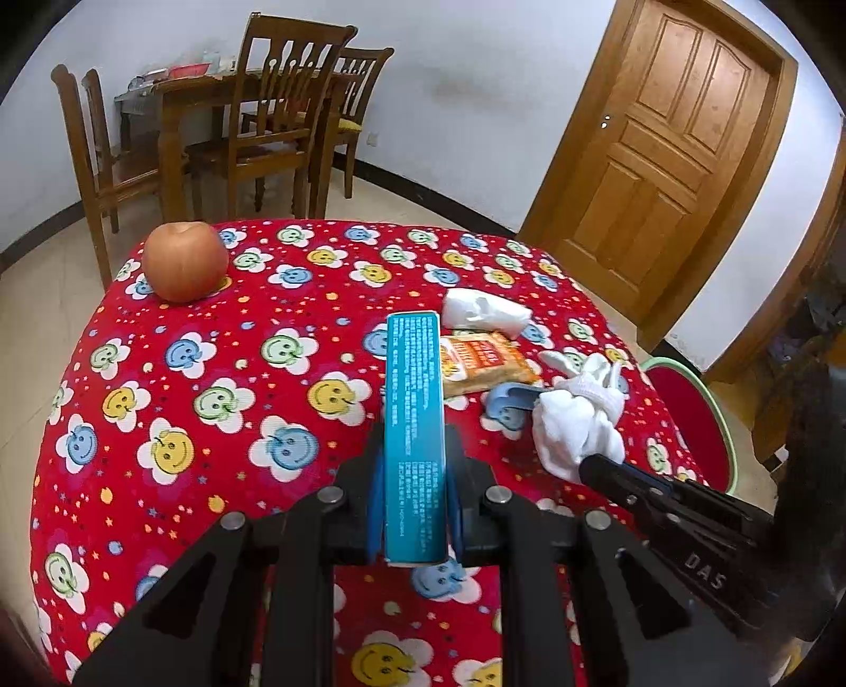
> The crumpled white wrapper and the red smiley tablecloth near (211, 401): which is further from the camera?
crumpled white wrapper
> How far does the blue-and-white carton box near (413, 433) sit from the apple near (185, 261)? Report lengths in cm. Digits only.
21.4
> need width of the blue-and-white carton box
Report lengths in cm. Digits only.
1.8
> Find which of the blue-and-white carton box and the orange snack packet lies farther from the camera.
orange snack packet
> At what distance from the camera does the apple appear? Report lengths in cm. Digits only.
18.9
